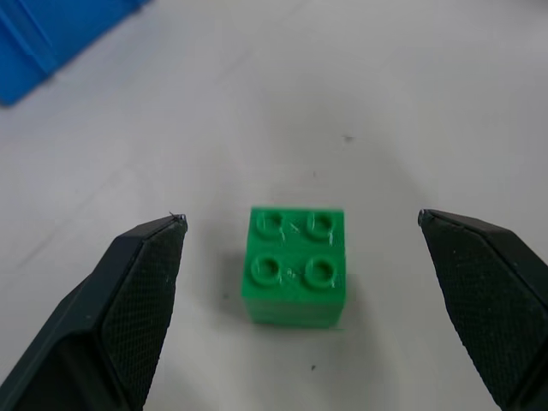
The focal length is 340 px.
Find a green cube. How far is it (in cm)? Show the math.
Pixel: (296, 266)
Edges: (244, 266), (345, 269)
Apparent span = sqrt((345 - 244)**2 + (269 - 266)**2) = 101 px
Real span ~ 3.4 cm
Distance from the camera = focal length * real span / apparent span = 340 * 3.4 / 101 = 11.4 cm
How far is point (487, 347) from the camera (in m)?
0.07
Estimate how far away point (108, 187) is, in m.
0.18
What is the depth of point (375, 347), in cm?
12.6
